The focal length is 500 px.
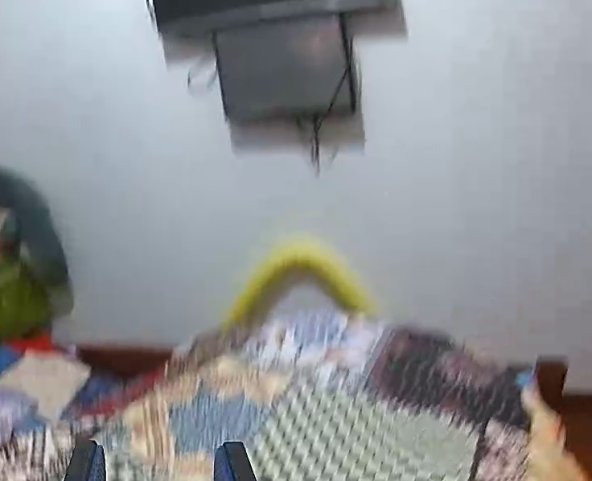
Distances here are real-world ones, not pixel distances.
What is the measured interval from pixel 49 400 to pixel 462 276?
122.0 cm

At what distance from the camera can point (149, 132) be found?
1.573 m

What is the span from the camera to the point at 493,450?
1.742 feet

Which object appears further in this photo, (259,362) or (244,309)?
(244,309)

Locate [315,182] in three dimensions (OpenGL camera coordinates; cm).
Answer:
(6.4, 17.8, -152.1)

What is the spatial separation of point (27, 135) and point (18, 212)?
311 millimetres

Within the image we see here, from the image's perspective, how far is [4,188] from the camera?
154.7 centimetres

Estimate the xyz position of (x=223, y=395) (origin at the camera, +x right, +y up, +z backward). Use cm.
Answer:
(-9.2, -20.2, -62.4)

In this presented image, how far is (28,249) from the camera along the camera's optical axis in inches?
63.53

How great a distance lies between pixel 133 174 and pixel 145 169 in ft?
0.153

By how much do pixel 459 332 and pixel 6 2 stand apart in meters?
1.995

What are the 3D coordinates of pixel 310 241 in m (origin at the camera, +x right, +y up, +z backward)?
(0.047, -0.003, -1.566)

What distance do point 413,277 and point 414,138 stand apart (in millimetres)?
420

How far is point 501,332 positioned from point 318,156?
31.43 inches

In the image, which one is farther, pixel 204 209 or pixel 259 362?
pixel 204 209

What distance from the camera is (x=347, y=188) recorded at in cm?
151.0

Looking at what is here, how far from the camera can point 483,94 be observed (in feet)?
4.474

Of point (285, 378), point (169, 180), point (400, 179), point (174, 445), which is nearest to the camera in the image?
point (174, 445)

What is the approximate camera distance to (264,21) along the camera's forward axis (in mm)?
1358

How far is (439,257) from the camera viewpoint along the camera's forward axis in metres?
1.501

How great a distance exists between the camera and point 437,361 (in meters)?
0.700

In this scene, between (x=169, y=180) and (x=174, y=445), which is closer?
(x=174, y=445)

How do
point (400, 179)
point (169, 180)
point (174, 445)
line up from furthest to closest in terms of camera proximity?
point (169, 180)
point (400, 179)
point (174, 445)
